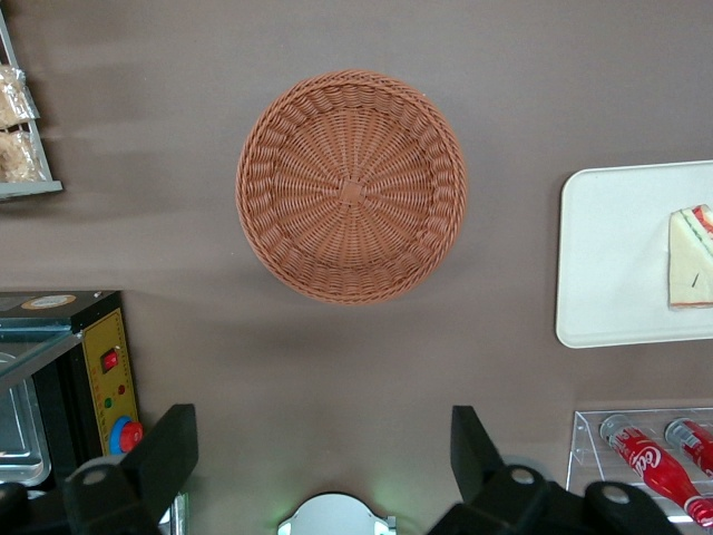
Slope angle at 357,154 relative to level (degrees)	1
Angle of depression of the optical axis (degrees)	76
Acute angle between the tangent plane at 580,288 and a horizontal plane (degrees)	0
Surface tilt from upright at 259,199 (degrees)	33
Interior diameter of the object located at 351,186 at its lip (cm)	27.3
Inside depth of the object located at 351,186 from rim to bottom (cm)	4.8
